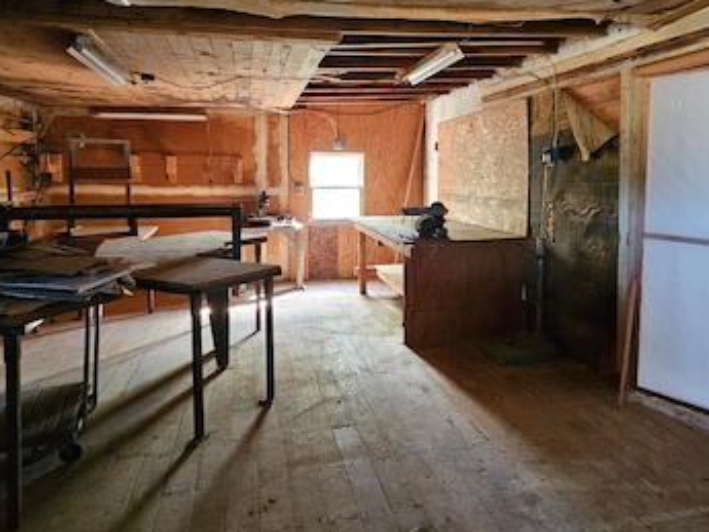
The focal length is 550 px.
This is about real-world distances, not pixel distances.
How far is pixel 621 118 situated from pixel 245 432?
2.89 metres

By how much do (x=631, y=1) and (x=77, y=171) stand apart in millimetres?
6203

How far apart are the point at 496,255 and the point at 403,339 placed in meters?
1.04

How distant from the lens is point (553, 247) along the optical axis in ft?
13.6

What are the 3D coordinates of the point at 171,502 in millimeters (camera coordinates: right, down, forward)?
(-734, 965, 2507)

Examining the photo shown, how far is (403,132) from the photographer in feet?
23.8

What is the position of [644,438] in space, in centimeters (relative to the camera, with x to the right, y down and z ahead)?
(154, 90, 282)

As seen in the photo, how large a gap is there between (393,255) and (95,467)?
4.94 metres

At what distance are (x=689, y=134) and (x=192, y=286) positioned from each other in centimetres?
275

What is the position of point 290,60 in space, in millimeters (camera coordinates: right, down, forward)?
(-417, -1426, 3742)

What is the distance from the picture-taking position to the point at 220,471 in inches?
108

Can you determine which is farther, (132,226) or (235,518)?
(132,226)

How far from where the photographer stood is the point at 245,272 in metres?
3.17

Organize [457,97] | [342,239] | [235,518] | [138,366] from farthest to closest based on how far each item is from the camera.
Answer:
[342,239], [457,97], [138,366], [235,518]

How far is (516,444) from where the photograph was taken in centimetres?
282

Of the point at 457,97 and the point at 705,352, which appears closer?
the point at 705,352

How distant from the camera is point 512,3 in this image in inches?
96.0

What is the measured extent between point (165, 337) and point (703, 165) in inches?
168

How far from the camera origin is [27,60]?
3879 mm

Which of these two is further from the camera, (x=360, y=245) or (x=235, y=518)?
(x=360, y=245)

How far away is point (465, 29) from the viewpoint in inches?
122

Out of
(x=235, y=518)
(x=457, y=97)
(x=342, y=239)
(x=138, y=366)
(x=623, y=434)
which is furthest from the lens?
(x=342, y=239)

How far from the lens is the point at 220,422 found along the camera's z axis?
3237 millimetres
